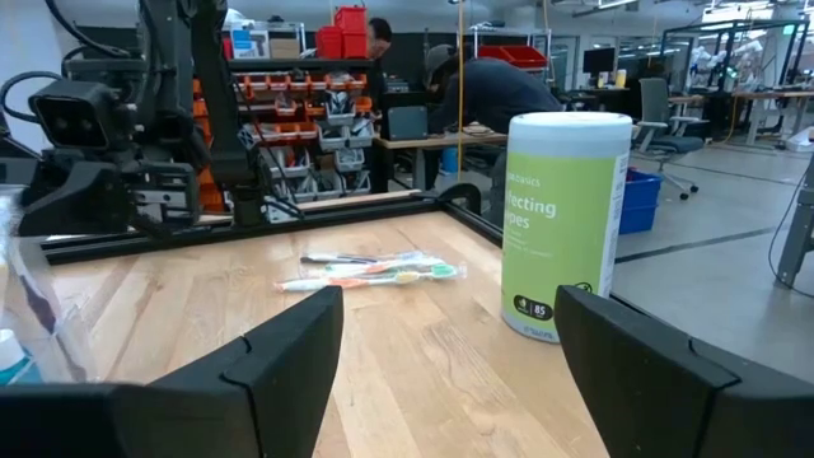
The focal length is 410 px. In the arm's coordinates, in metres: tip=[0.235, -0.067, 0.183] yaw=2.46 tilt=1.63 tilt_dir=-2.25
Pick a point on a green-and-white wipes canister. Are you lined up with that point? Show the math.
Green-and-white wipes canister: at (569, 146)
Going straight down, the gripper lands: below the image
Error right in the image ~ 0.121 m
Error up in the image ~ 0.244 m
Image right, in the arm's axes = (cos(yaw), sin(yaw)) = (cos(2.46), sin(2.46)) = (-0.777, 0.630)
Image up, in the arm's axes = (-sin(yaw), cos(yaw)) = (-0.630, -0.777)
Move = error right * image right + error up * image up = 0.121 * (-0.777, 0.630) + 0.244 * (-0.630, -0.777) = (-0.248, -0.113) m
New position = tip + move = (0.235, -0.067) + (-0.248, -0.113) = (-0.013, -0.180) m
Distance to move = sqrt((-0.248)**2 + (-0.113)**2) = 0.273 m
Lined up (within 0.02 m)? 0.273 >= 0.02, so no
